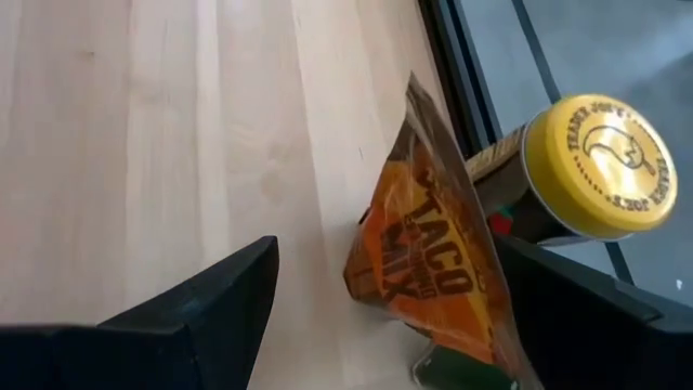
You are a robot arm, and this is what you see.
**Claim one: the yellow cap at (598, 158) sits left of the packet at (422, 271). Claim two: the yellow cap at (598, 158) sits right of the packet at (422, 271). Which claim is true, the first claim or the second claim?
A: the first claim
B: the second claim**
B

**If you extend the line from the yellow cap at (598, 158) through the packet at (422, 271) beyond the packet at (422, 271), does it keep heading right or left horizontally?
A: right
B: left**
B

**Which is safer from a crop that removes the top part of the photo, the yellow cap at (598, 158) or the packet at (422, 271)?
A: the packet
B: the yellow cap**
A

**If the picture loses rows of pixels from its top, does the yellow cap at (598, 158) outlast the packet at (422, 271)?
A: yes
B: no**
B

